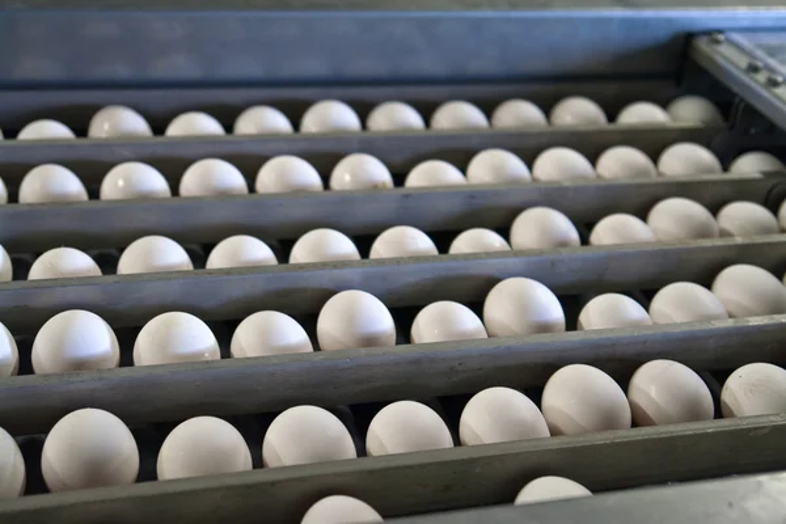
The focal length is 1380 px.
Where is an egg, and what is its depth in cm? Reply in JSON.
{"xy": [89, 452], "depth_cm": 64.8}
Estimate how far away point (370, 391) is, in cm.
71.5
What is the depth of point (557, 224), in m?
0.838
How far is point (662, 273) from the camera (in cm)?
82.2
